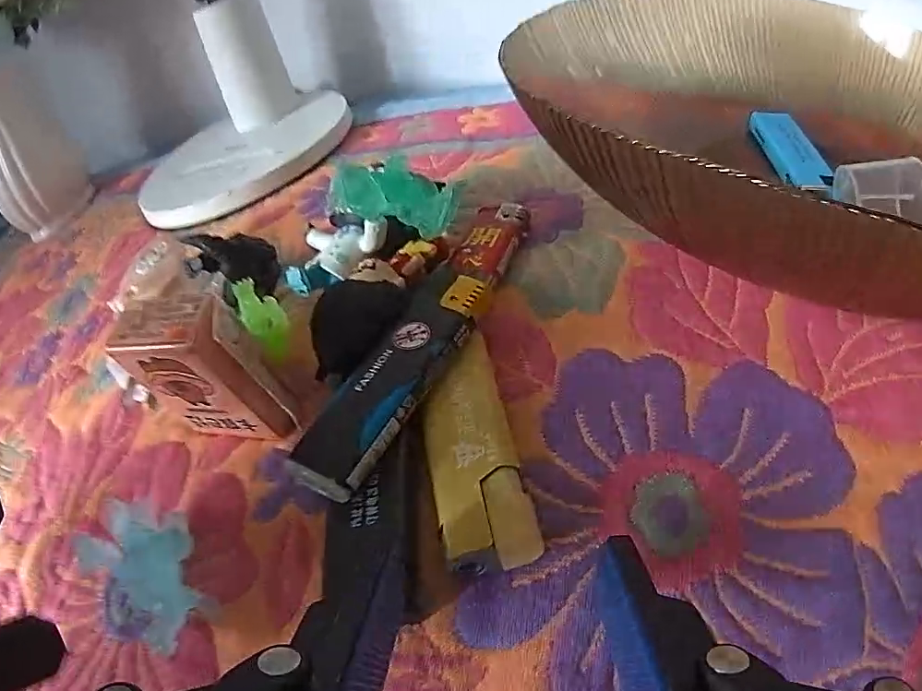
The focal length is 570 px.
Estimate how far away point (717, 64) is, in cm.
26.7
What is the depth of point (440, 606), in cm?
13.5
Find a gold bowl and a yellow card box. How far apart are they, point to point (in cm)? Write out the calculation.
Gold bowl: pixel (644, 87), depth ≈ 26.6 cm
Yellow card box: pixel (485, 511), depth ≈ 13.7 cm
Difference in the image plane ≈ 21.6 cm
Depth difference = 26.6 − 13.7 = 12.9 cm
Straight-line distance = √(difference in the image plane² + depth difference²) = √(21.6² + 12.9²) = 25.2 cm
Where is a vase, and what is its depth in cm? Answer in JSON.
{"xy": [34, 166], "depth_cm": 31.6}
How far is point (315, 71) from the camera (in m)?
0.385
